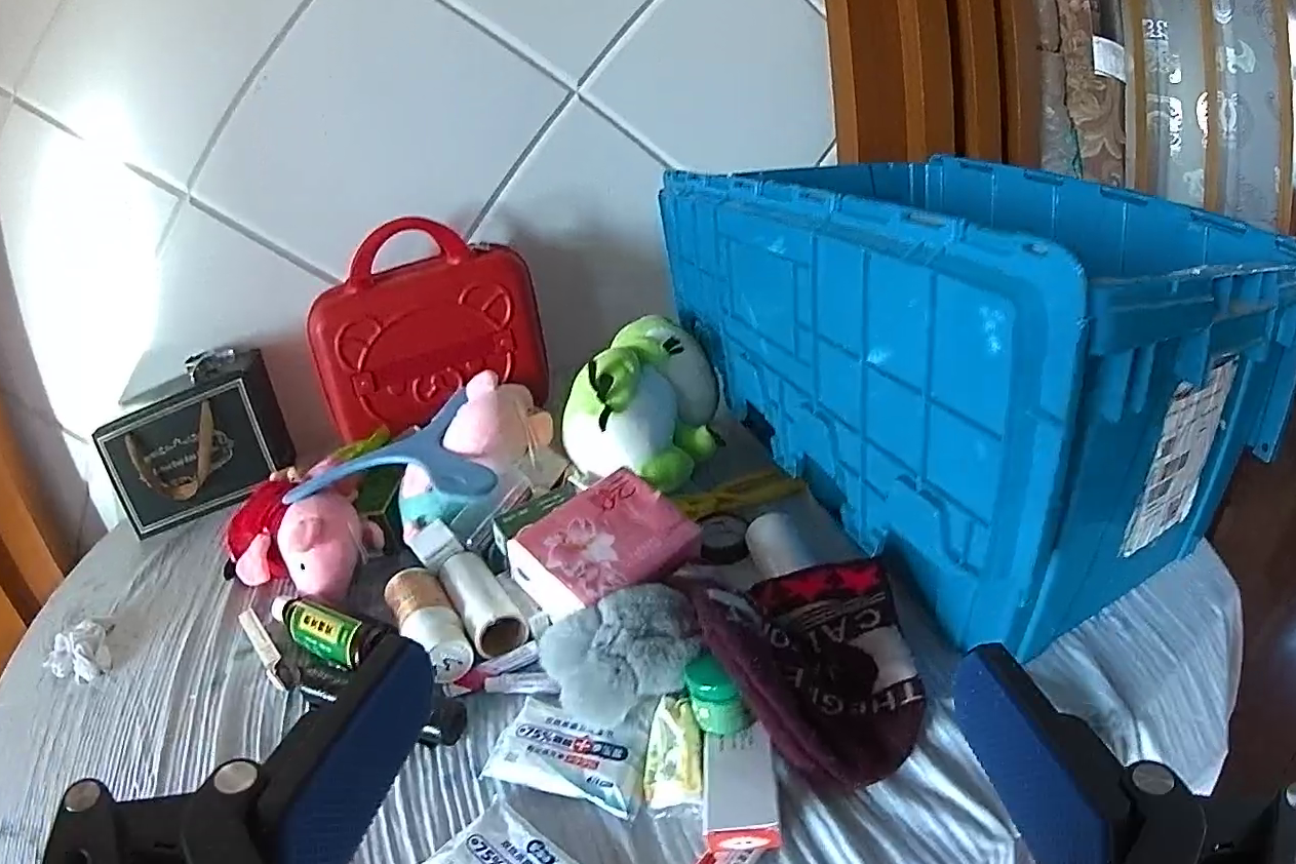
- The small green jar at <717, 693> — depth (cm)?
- The small green jar at <717, 693> has a depth from the camera of 35.0 centimeters.
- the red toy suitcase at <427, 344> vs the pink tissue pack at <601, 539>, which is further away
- Of the red toy suitcase at <427, 344> and the pink tissue pack at <601, 539>, the more remote from the camera is the red toy suitcase.
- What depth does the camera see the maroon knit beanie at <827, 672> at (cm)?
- The camera sees the maroon knit beanie at <827, 672> at a depth of 40.0 centimeters.
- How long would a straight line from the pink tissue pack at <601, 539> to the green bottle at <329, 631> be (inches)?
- The estimated distance from the green bottle at <329, 631> to the pink tissue pack at <601, 539> is 9.5 inches.
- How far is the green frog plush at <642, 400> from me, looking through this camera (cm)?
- In camera coordinates, the green frog plush at <642, 400> has a depth of 54.7 centimeters.
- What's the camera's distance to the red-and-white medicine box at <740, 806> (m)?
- In camera coordinates, the red-and-white medicine box at <740, 806> has a depth of 0.310 meters.
